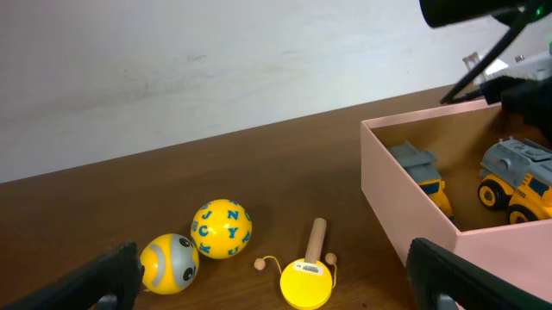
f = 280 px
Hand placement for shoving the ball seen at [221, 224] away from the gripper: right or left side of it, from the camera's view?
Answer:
Right.
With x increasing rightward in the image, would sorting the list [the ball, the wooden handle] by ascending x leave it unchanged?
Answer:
Yes.
